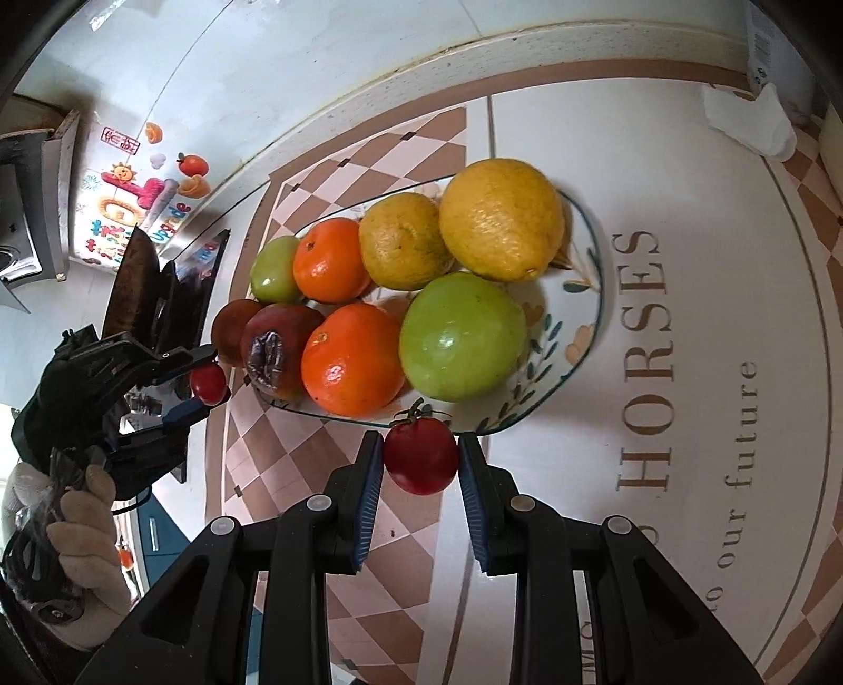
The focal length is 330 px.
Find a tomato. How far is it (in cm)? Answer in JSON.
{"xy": [209, 383], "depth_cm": 19.1}
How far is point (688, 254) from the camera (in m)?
0.127
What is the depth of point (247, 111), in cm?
27.2
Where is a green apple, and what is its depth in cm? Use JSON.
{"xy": [463, 331], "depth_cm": 12.8}
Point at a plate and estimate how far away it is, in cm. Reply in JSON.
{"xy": [563, 305], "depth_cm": 14.8}
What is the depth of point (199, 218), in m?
0.483
